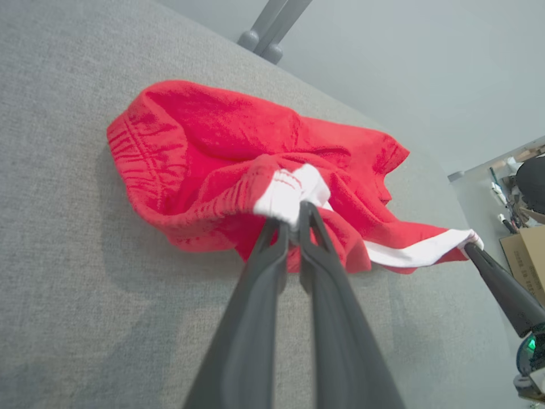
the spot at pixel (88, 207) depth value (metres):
0.17
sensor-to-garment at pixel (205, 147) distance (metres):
0.21
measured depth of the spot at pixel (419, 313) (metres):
0.35
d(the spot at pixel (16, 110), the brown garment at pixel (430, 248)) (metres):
Brown garment not found
